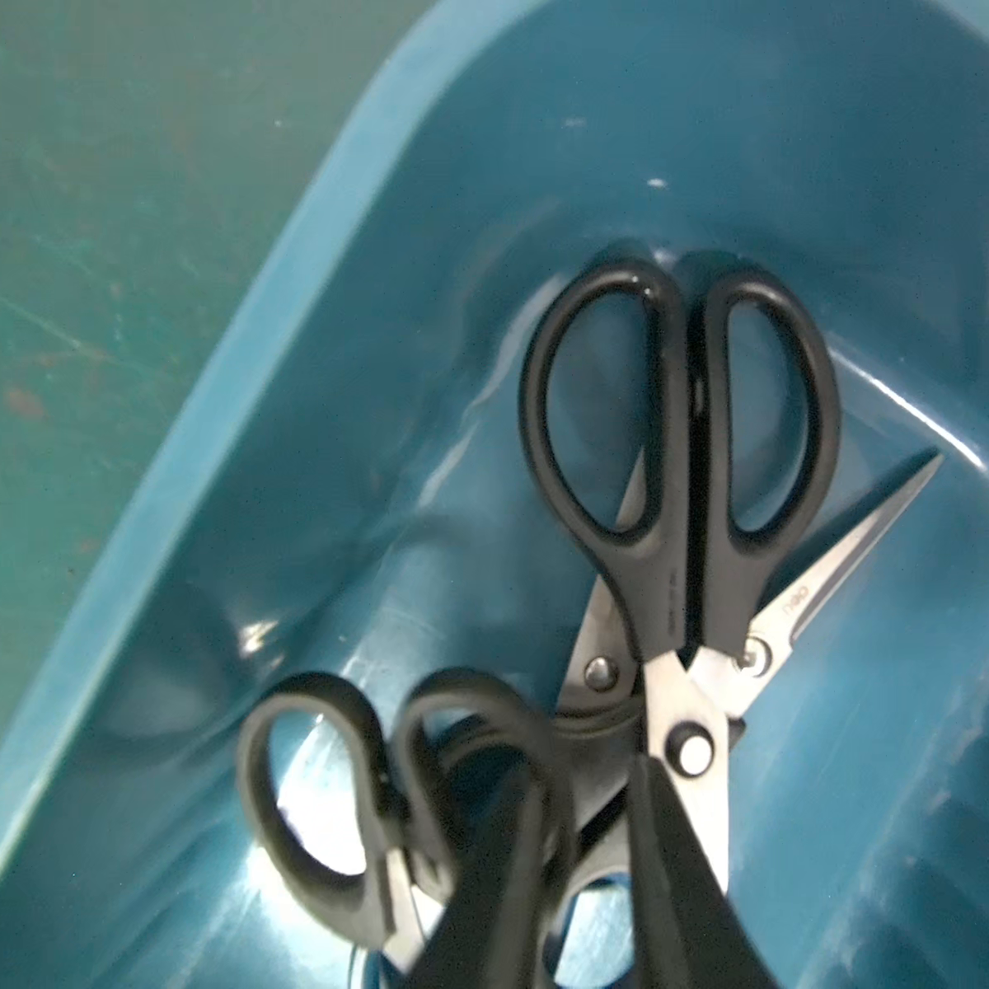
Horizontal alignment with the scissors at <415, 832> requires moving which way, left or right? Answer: left
